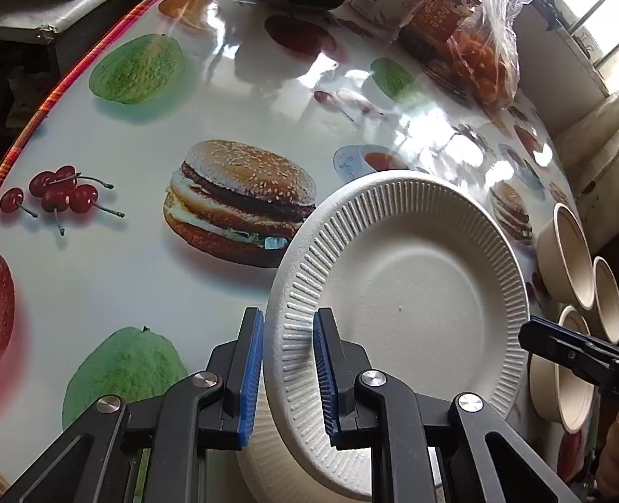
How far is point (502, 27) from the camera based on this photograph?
351 millimetres

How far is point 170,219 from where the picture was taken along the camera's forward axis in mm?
167

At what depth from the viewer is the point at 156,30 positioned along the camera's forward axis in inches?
8.20

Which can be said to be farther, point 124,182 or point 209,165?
point 209,165

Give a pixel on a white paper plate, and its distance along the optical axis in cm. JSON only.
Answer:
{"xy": [407, 298], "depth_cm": 15.7}

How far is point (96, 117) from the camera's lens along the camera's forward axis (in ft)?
0.539

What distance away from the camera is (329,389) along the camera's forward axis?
80mm

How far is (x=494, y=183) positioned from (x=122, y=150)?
1.212ft

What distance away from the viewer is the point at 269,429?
134 mm

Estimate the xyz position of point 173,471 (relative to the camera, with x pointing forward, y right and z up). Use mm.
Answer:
(48, -26, -44)

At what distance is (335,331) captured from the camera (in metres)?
0.106

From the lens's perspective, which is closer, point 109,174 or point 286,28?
point 109,174

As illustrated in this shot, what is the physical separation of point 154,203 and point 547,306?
40.2 centimetres

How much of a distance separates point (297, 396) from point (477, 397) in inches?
2.75

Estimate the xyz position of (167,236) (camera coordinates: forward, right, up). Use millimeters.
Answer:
(163, -77, 8)

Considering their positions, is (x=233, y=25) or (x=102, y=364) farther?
(x=233, y=25)

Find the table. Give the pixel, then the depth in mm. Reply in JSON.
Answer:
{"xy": [122, 267], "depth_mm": 147}

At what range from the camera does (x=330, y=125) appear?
242 mm

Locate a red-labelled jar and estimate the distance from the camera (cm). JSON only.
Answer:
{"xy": [441, 13], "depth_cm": 30.5}

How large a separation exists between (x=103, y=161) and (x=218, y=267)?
98 mm
